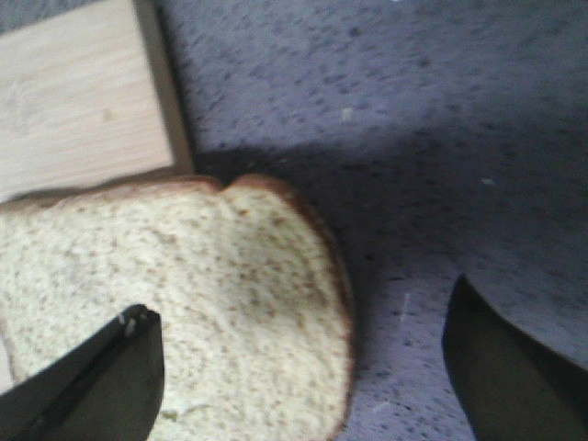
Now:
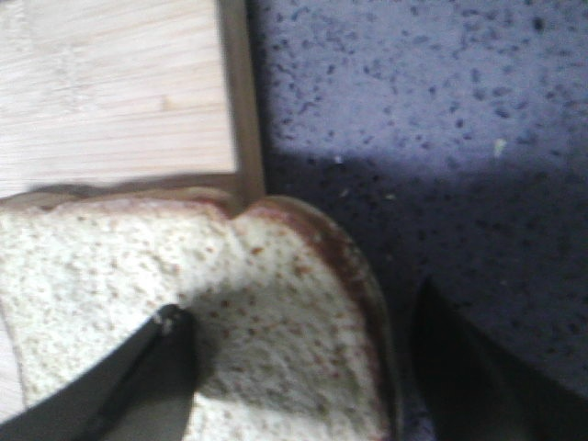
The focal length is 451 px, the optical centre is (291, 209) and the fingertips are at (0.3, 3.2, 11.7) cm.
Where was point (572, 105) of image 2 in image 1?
[383, 79]
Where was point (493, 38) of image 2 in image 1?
[329, 43]
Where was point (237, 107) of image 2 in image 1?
[167, 110]
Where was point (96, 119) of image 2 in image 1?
[46, 137]
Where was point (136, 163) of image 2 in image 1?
[86, 167]
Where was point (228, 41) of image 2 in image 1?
[153, 64]
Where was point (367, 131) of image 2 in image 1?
[259, 117]
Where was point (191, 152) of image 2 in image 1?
[132, 149]
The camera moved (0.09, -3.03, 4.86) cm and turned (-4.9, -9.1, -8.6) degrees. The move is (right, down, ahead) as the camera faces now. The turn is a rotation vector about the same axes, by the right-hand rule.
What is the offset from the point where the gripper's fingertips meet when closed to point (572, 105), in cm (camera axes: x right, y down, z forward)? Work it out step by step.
In image 1: (383, 79)
Lens distortion: small
With the camera's turn undone = (383, 79) rotated by (4.9, 9.1, 8.6) degrees = (488, 51)
Disparity in x = 488 − 572 = -84 px
Pixels from centre = 488 − 291 = 197 px
Depth = (focal length × move right − pixels from centre × move ahead) ÷ disparity = (451 × 0.09 − 197 × 4.86) ÷ (-84) = (40.59 − 957.42) ÷ (-84) = -916.83 ÷ (-84) = 10.9 cm
Right of the camera = (x − centre x) × depth ÷ focal length = (572 − 291) × 10.9 ÷ 451 = 6.8 cm
Down from the camera = (y − centre y) × depth ÷ focal length = (105 − 209) × 10.9 ÷ 451 = -2.5 cm
Offset = (right, down, depth) − fingertips = (6.8, -2.5, 10.9) − (0.3, 3.2, 11.7) = (6.5, -5.7, -0.8) cm
Between the fingers? no
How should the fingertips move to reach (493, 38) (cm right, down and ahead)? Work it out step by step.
In image 1: (329, 43)
Lens distortion: small
With the camera's turn undone = (329, 43) rotated by (4.9, 9.1, 8.6) degrees = (435, 5)
Disparity in x = 435 − 493 = -58 px
Pixels from centre = 435 − 291 = 144 px
Depth = (focal length × move right − pixels from centre × move ahead) ÷ disparity = (451 × 0.09 − 144 × 4.86) ÷ (-58) = (40.59 − 699.84) ÷ (-58) = -659.25 ÷ (-58) = 11.4 cm
Right of the camera = (x − centre x) × depth ÷ focal length = (493 − 291) × 11.4 ÷ 451 = 5.1 cm
Down from the camera = (y − centre y) × depth ÷ focal length = (38 − 209) × 11.4 ÷ 451 = -4.3 cm
Offset = (right, down, depth) − fingertips = (5.1, -4.3, 11.4) − (0.3, 3.2, 11.7) = (4.8, -7.5, -0.3) cm
Between the fingers? no
